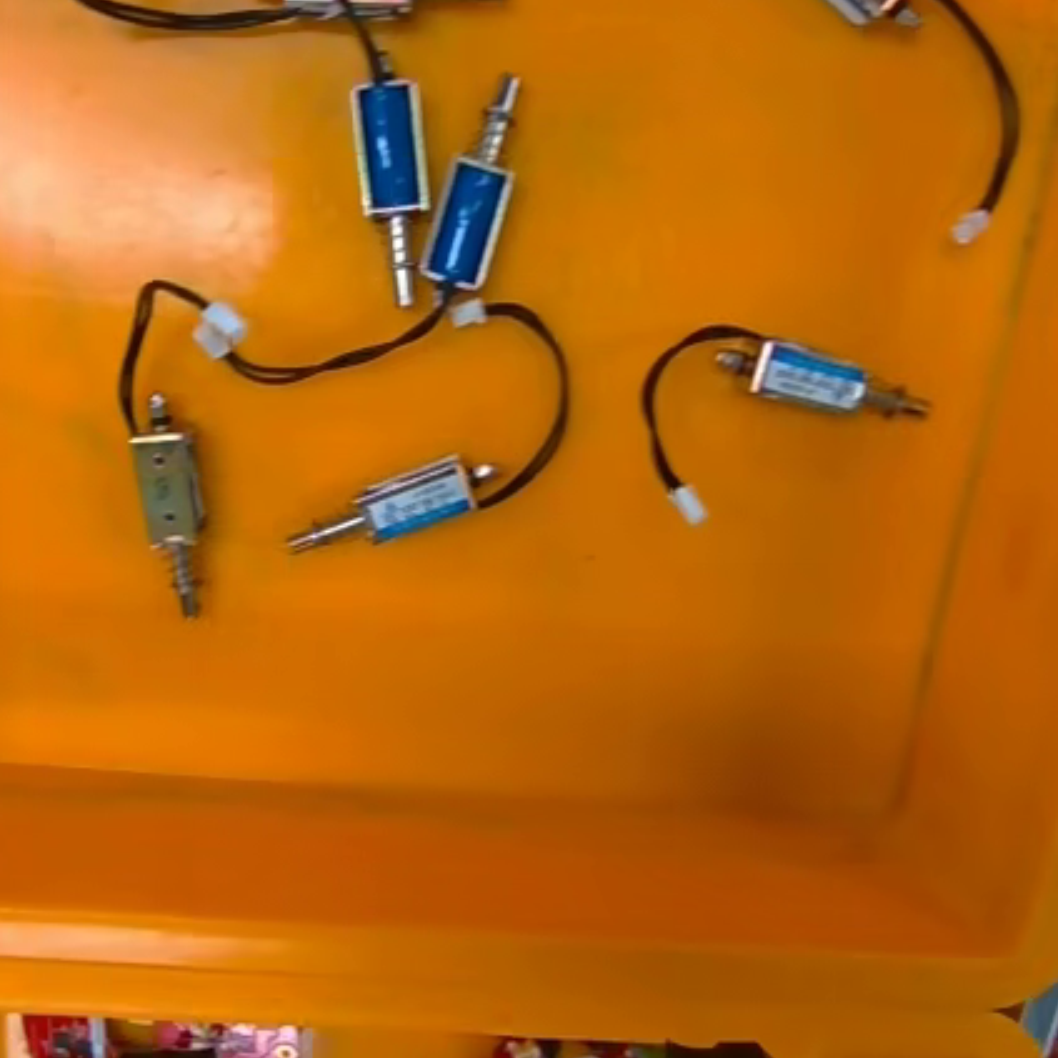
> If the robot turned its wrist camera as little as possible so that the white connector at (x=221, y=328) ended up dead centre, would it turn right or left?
left
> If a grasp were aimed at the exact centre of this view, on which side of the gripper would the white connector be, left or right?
left
